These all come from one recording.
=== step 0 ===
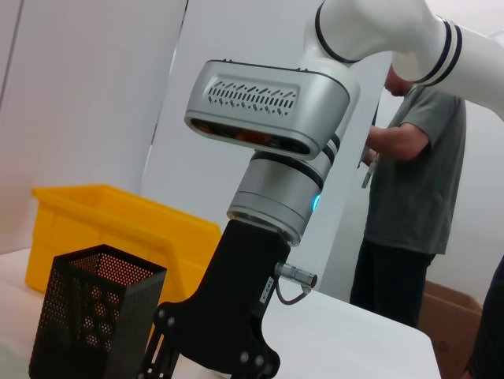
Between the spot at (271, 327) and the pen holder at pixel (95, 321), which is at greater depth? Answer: The spot at (271, 327).
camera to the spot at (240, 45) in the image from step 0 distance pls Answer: 913 millimetres.
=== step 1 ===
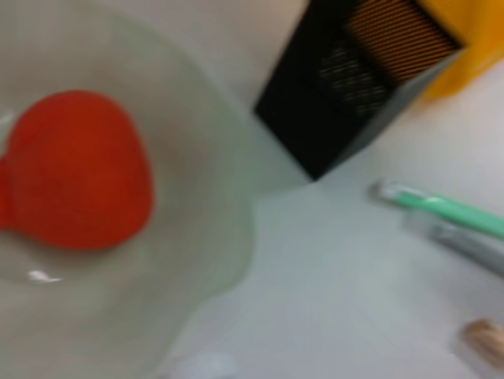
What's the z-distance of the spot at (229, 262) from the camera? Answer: 293 millimetres.
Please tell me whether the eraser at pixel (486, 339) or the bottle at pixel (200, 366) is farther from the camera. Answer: The eraser.
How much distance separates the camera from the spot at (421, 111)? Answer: 413 millimetres.
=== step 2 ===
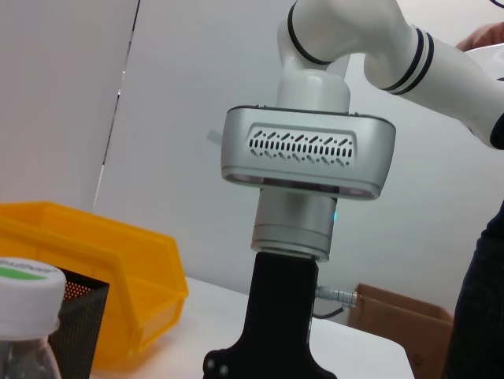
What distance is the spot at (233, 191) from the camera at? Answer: 883 millimetres.
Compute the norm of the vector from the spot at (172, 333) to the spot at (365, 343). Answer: 314 millimetres.
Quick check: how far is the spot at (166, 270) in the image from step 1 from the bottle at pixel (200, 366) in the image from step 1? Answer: 56 millimetres.
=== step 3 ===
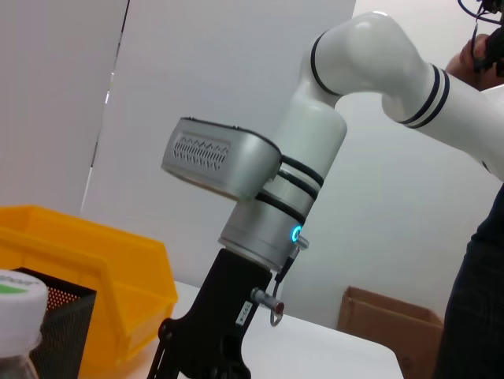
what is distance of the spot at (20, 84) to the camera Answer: 653 millimetres.
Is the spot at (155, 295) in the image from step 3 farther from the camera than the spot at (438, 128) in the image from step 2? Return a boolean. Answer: False
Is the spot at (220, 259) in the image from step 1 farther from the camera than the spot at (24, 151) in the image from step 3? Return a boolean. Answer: False
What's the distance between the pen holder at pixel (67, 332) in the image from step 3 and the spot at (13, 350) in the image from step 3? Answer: 211 millimetres.
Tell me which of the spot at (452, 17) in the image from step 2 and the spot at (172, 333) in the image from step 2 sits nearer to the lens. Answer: The spot at (172, 333) in the image from step 2.
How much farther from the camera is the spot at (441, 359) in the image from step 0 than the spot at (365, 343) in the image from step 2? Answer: 1717 millimetres.
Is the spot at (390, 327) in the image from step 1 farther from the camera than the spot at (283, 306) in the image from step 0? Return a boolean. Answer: False
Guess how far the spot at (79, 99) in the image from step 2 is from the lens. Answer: 781 millimetres.
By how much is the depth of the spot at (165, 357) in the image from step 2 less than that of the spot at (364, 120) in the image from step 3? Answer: 2037 millimetres.
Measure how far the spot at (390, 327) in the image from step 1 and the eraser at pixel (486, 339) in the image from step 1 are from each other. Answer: 69 millimetres.
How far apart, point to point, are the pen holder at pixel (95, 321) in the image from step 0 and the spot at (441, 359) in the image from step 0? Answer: 2467 millimetres.
